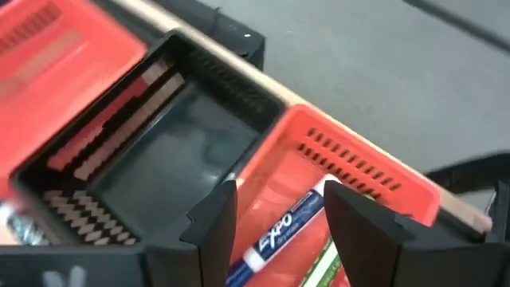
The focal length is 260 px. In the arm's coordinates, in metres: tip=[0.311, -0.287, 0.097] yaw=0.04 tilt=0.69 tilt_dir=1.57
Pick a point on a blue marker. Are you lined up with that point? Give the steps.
Blue marker: pixel (296, 218)
Going straight down, the gripper lands at: (263, 210)
Gap right in the picture ≈ 0.024 m
Gap up in the picture ≈ -0.008 m
Picture right, in the arm's axes = (cos(yaw), sin(yaw)) = (cos(0.04), sin(0.04)) = (0.999, 0.040)
Picture up, in the arm's axes = (-sin(yaw), cos(yaw)) = (-0.040, 0.999)
Move = gap right × picture right + gap up × picture up = 0.024 × (0.999, 0.040) + (-0.008) × (-0.040, 0.999) = (0.024, -0.007) m
Goal = tip + move = (0.311, -0.287) + (0.024, -0.007) = (0.335, -0.294) m
Length of the move = √(0.024² + (-0.007)²) = 0.025 m
Lined up (within 0.02 m)? 0.025 ≥ 0.02, so no
